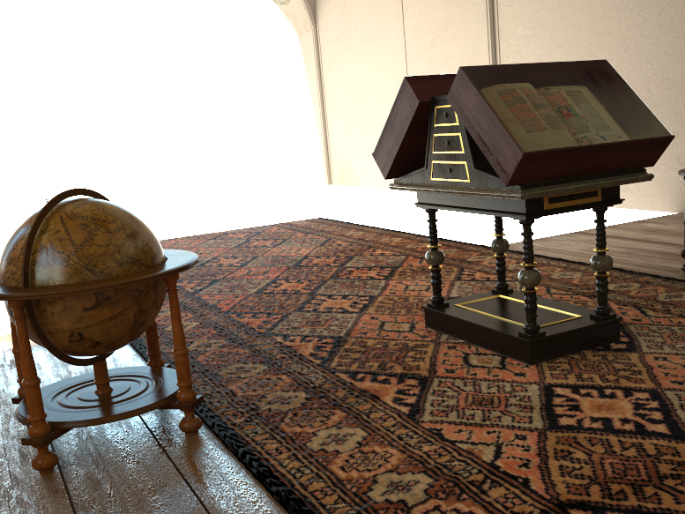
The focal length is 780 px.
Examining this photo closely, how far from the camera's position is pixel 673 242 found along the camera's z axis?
29.3ft

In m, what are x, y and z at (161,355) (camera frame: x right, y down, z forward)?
(-1.40, 0.77, 6.15)

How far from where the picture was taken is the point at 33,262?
4163mm

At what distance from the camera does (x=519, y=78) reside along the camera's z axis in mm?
4999

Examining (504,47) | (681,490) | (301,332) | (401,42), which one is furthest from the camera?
(401,42)

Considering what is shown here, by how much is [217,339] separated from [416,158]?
7.20 ft

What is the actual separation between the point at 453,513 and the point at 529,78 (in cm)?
295

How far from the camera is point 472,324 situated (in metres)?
5.59

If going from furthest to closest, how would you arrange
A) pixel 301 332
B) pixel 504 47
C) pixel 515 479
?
pixel 504 47 → pixel 301 332 → pixel 515 479

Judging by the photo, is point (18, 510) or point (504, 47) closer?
point (18, 510)

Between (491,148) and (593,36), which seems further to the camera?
(593,36)

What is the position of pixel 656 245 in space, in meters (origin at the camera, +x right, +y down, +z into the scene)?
(3.63, -0.13, 8.87)

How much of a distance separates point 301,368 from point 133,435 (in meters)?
1.28

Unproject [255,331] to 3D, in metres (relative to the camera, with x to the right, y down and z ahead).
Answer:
(-0.73, 0.63, 6.63)

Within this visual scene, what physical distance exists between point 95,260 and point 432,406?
2.03 m

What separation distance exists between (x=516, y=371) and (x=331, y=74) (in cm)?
1693

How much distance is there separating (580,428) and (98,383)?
2750 millimetres

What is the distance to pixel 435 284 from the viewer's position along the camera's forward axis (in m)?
6.10

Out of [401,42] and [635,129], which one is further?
[401,42]

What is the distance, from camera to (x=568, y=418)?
13.6 feet

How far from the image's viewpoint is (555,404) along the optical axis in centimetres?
436

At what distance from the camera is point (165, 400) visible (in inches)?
176

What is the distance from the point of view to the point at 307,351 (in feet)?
19.3
